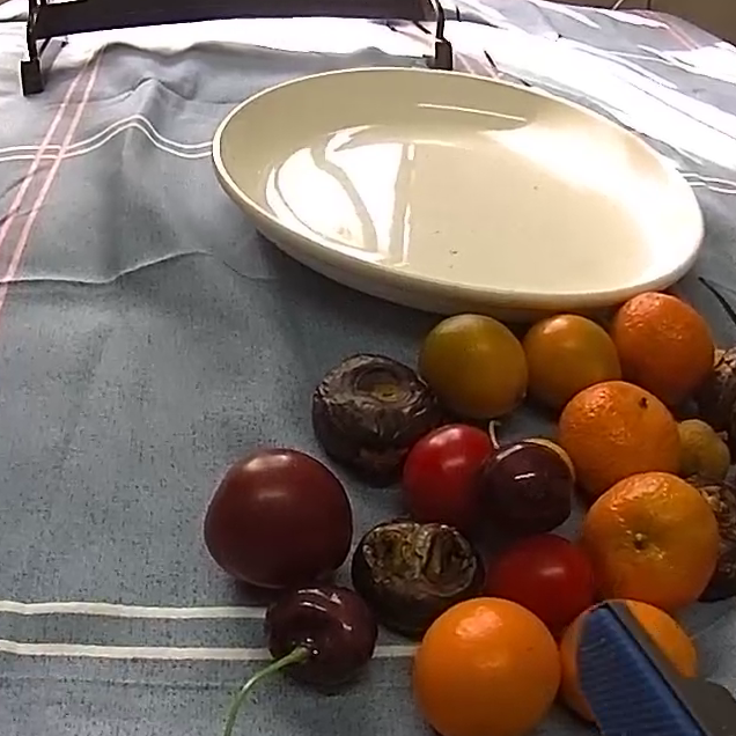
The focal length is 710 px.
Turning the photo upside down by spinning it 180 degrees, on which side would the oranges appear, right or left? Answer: left
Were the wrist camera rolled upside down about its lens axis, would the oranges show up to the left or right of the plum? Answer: left
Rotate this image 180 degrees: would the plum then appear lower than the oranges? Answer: yes
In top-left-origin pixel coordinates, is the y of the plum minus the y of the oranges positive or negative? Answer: negative
